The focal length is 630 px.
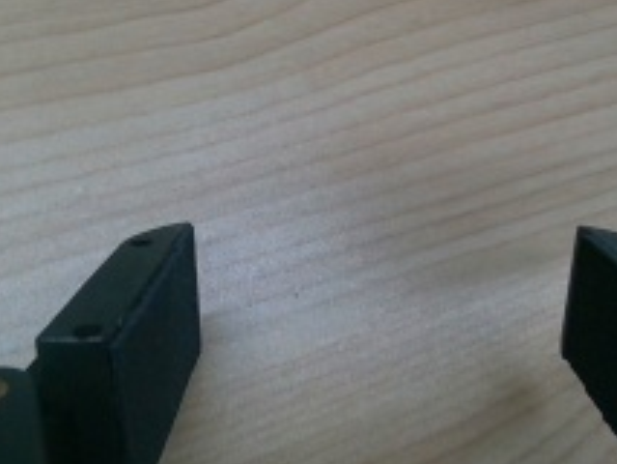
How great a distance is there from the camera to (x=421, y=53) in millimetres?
145

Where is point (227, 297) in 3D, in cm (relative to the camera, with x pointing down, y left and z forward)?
(1.2, 1.5, 11.6)

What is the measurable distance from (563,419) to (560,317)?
0.063ft

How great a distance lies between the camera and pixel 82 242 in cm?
11.8

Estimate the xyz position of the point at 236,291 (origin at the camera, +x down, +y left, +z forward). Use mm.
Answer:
(11, 13, 116)

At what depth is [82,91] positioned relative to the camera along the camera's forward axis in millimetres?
134

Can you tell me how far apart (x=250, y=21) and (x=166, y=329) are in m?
0.090

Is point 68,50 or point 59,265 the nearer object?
point 59,265

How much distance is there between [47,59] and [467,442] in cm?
11.5

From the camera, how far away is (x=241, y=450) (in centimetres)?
10.4

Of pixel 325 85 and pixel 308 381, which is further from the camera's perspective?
pixel 325 85

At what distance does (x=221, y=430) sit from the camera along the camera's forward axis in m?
0.105

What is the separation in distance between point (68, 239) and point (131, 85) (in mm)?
37

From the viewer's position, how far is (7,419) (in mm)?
62

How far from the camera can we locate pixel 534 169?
0.132 m

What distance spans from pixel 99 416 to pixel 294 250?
59 millimetres

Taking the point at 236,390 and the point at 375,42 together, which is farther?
the point at 375,42

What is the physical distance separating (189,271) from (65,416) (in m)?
0.028

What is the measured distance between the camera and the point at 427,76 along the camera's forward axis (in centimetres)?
14.2

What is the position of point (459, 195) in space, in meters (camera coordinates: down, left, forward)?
(-0.007, -0.031, 0.129)

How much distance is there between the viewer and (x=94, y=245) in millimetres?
118
